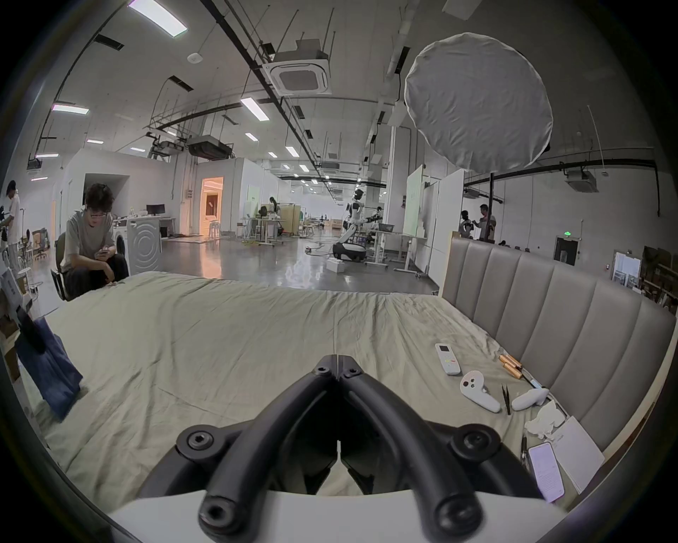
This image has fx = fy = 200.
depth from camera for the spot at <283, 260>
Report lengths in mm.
3979 mm.
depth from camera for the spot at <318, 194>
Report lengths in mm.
7017 mm.
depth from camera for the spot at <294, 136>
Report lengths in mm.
6122 mm.
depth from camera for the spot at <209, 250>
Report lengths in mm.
4333 mm.
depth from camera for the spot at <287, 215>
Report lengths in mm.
6840 mm.
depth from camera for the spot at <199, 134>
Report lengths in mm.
4807 mm.
